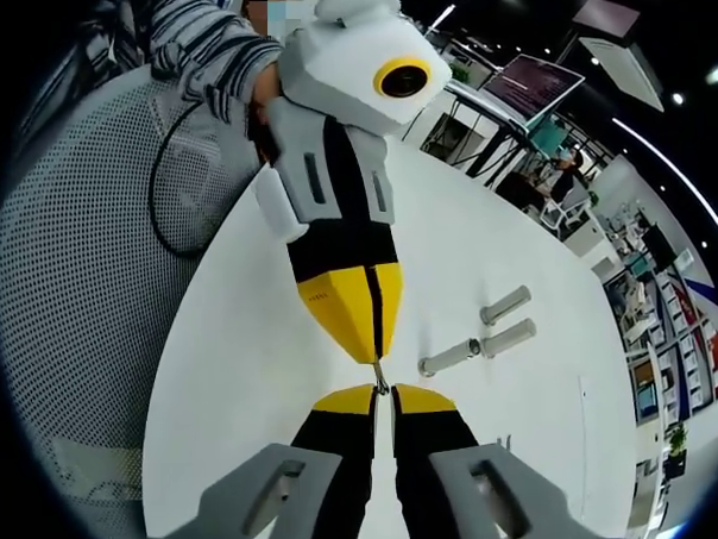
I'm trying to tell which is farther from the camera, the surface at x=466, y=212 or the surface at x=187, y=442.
surface at x=466, y=212
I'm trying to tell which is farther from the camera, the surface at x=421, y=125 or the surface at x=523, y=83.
surface at x=421, y=125
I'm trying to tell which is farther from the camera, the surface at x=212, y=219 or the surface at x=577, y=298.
surface at x=577, y=298
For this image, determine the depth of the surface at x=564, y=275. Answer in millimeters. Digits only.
475
